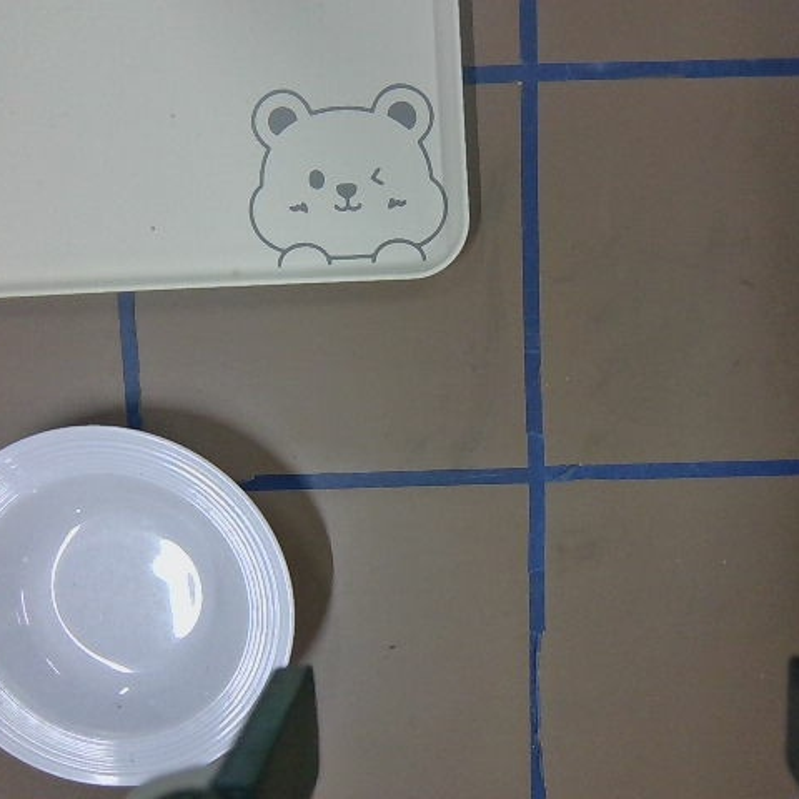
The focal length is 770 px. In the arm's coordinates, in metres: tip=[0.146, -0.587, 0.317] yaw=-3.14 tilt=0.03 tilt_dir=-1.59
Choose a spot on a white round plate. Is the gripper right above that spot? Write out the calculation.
White round plate: at (125, 598)
Where the gripper would land: (511, 458)
Offset right in the picture: about -0.241 m
Offset up in the picture: about -0.083 m
Picture right, in the arm's axes = (cos(yaw), sin(yaw)) = (cos(-3.14), sin(-3.14)) = (-1.000, -0.002)
Picture up, in the arm's axes = (-sin(yaw), cos(yaw)) = (0.002, -1.000)
Move = offset right * picture right + offset up * picture up = -0.241 * (-1.000, -0.002) + (-0.083) * (0.002, -1.000) = (0.241, 0.083) m
Target = tip + move = (0.146, -0.587) + (0.241, 0.083) = (0.387, -0.504) m
Length of the move = sqrt(0.241^2 + 0.083^2) = 0.255 m
Lined up (within 0.02 m)? 0.255 >= 0.02, so no
